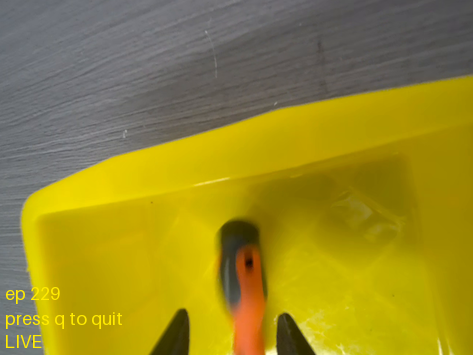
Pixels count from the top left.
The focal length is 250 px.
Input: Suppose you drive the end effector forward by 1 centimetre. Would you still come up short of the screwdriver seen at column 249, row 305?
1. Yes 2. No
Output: 1.
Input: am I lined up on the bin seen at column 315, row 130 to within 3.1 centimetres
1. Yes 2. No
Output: 2.
